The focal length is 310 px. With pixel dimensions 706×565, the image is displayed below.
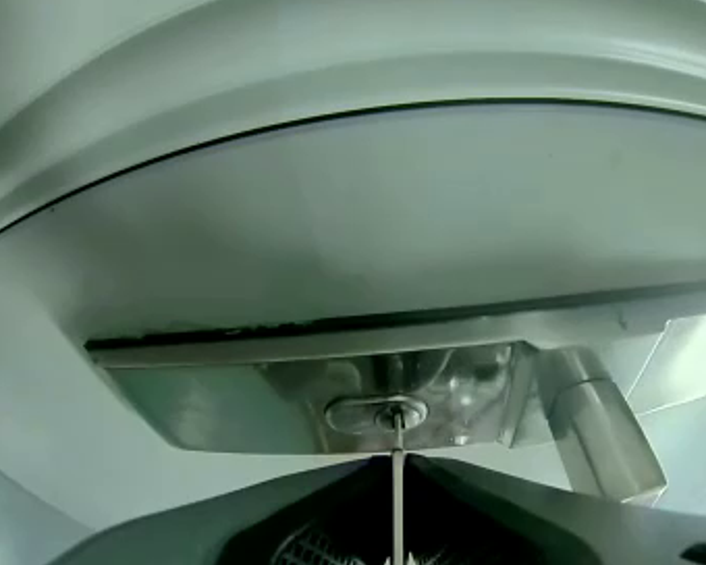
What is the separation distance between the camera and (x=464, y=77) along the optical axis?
6.3 cm

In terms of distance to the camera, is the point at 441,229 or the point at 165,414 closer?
the point at 441,229

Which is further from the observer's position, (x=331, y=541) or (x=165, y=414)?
(x=165, y=414)

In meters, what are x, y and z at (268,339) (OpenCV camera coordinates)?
(-0.032, 0.022, 0.118)

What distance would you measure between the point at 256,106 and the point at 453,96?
4.7cm

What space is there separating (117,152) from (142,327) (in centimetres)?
8.0

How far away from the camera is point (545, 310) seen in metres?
0.090

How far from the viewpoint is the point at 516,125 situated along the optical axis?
0.068 metres

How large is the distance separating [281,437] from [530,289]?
4.71 inches

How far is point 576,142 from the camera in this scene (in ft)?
0.220

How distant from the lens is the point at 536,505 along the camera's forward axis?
5.6 centimetres

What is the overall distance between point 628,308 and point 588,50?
8.3 centimetres

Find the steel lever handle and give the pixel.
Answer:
(601, 420)

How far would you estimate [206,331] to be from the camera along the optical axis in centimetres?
12.2

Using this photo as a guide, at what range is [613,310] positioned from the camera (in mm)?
86

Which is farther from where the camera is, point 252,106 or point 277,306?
point 277,306

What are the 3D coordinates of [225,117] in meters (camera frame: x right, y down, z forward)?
(-0.032, -0.041, 0.072)

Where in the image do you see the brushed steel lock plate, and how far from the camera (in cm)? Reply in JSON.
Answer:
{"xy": [335, 397], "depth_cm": 11.8}

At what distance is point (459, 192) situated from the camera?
3.10 inches
